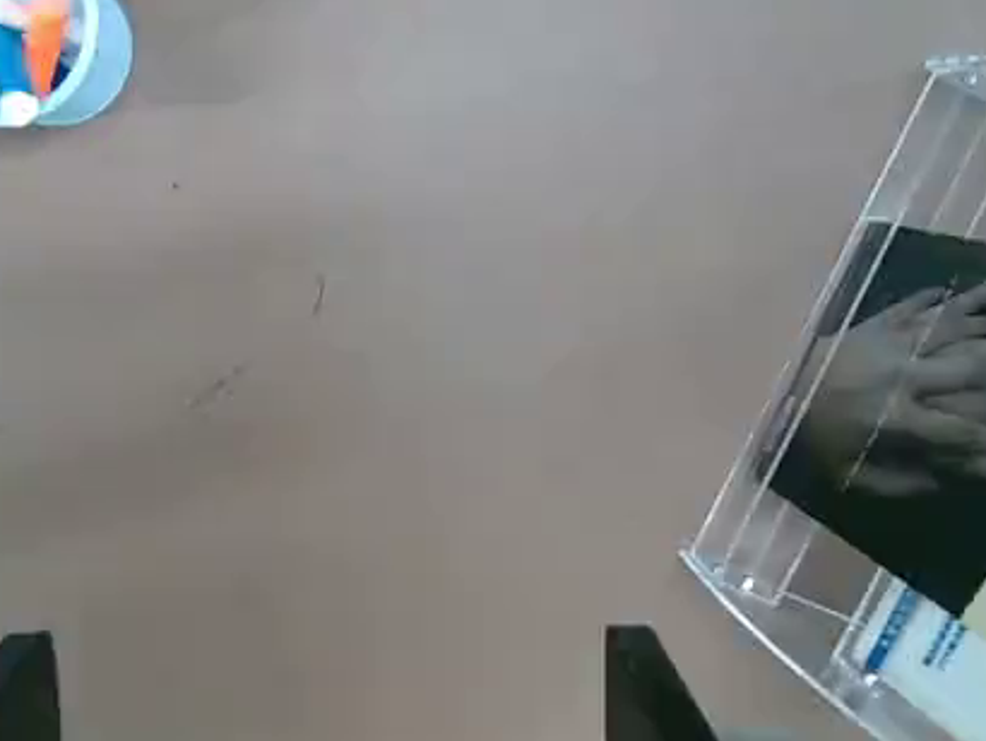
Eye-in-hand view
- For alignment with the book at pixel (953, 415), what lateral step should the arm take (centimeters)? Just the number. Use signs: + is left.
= -27.1
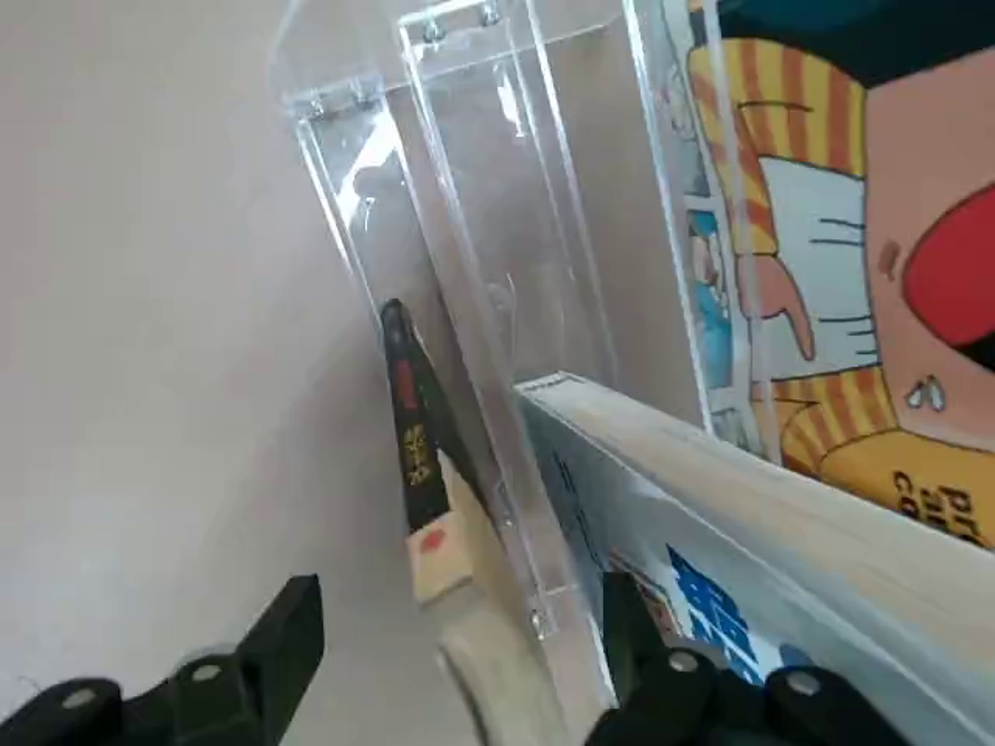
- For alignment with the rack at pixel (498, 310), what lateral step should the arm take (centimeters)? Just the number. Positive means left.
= -0.7
